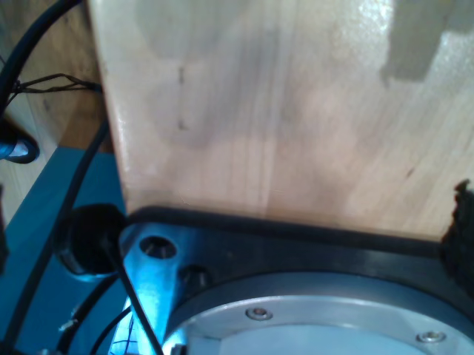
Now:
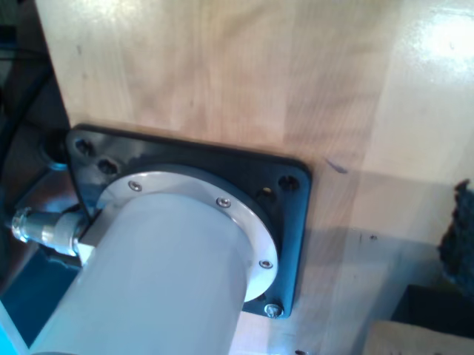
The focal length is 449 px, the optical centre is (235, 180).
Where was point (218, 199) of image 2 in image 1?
[423, 333]
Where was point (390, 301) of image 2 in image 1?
out of view
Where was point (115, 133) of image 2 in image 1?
[226, 224]
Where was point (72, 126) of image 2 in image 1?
[130, 210]
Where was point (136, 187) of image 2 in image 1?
[260, 315]
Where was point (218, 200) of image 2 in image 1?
[422, 334]
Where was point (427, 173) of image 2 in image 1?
out of view
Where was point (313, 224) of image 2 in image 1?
out of view
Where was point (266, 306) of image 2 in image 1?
out of view
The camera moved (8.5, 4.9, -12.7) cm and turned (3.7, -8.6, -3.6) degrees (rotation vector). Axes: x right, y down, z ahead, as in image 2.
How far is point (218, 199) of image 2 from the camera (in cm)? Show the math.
Same point in image 1: (423, 333)
Lens distortion: small
With the camera's turn undone = (423, 333) rotated by (-3.7, 8.6, 3.6) degrees = (502, 395)
Shift in x = 502 - 218 = 284 px
Pixels from centre = 502 - 235 = 267 px
Depth = (focal length · move right - pixels from centre · move ahead) / shift = (449 · 8.5 - 267 · (-12.7)) / 284 = (3816.5 - (-3390.9)) / 284 = 7207.4 / 284 = 25.4 cm
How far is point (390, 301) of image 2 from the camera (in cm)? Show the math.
Same point in image 1: out of view, so can't triangulate
Depth by eye ≈ 29.8 cm
